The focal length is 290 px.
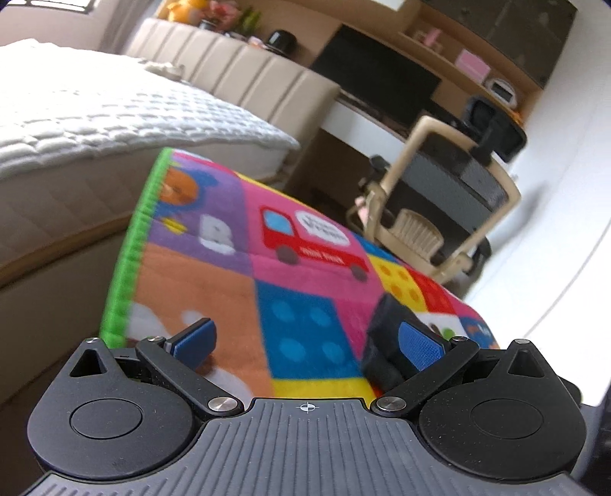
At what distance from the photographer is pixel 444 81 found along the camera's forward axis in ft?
4.45

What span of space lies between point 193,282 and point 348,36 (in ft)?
5.77

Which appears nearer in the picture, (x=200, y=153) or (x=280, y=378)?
(x=280, y=378)

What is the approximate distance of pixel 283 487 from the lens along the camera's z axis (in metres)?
0.04

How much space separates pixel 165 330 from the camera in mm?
158

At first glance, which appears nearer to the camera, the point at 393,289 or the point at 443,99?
the point at 393,289

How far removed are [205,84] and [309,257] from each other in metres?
1.34

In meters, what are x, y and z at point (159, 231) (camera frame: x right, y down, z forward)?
(-0.121, -0.016, 0.217)

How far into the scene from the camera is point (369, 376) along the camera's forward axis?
0.752 feet

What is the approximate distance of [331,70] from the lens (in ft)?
4.66

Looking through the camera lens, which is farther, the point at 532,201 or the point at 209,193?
the point at 532,201

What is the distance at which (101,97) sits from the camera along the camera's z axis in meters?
0.47

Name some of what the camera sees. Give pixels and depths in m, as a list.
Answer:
- bed (114, 111): 0.443 m
- colourful play mat (244, 289): 0.238 m

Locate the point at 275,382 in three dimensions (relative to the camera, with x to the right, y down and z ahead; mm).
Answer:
(-20, 92, 186)

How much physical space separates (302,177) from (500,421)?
1620 mm

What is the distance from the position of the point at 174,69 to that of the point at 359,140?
0.97 meters

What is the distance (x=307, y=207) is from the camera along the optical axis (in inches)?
17.18

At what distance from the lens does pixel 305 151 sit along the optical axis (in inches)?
51.24
